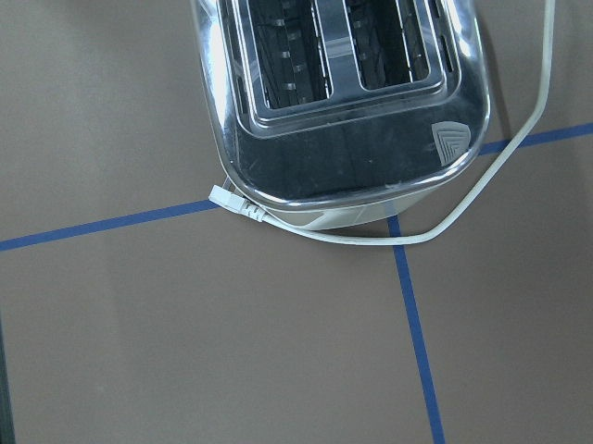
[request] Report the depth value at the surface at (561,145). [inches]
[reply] I'd estimate 15.5 inches.
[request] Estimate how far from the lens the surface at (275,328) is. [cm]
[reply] Depth: 39.8 centimeters.
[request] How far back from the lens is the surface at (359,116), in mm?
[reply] About 225 millimeters from the camera.
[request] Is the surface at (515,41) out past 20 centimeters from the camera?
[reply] yes
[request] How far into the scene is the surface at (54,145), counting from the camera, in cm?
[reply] The surface at (54,145) sits about 43.1 centimeters away.
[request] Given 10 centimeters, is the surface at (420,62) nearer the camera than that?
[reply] no
